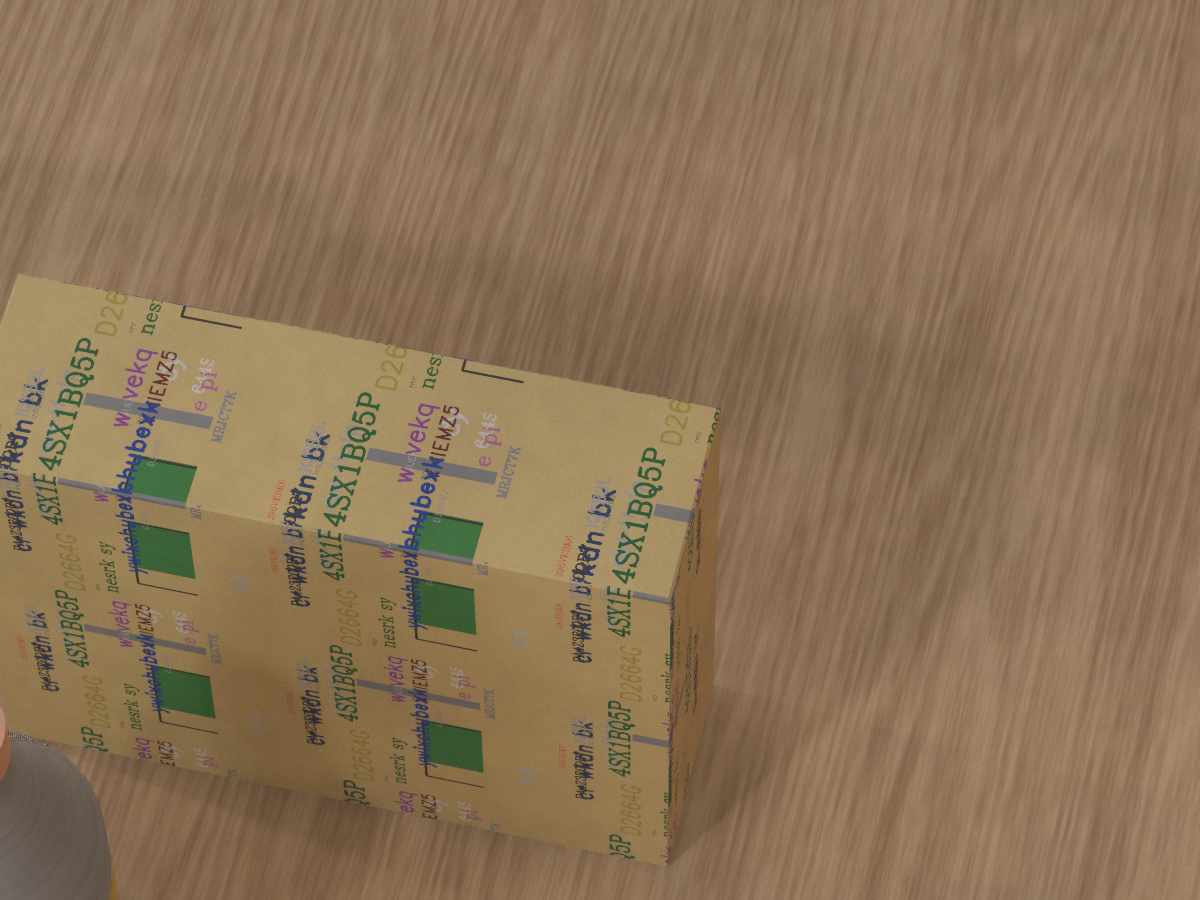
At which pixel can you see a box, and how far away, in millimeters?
(355, 567), 1403 millimeters

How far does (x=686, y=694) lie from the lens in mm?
1470

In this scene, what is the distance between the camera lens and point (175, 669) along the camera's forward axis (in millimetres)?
1478

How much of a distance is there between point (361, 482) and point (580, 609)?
2.72 inches

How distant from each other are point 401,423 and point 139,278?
9.33 inches

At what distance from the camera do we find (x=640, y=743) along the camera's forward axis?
145.1 centimetres

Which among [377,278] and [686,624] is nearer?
[686,624]

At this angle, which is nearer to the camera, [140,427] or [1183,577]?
[140,427]

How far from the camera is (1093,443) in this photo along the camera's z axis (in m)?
1.589

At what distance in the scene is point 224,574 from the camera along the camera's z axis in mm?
1424

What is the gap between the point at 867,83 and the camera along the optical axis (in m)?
1.661

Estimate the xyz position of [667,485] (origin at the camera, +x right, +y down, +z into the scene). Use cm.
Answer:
(1.8, 1.0, 139.8)

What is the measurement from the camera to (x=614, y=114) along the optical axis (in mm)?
1655

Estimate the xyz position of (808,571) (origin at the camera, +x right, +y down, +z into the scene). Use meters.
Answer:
(0.063, 0.037, 1.565)

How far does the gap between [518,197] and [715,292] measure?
2.84 inches

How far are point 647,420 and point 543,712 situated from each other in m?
0.095

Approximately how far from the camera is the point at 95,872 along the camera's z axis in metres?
1.350

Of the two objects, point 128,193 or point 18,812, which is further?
point 128,193
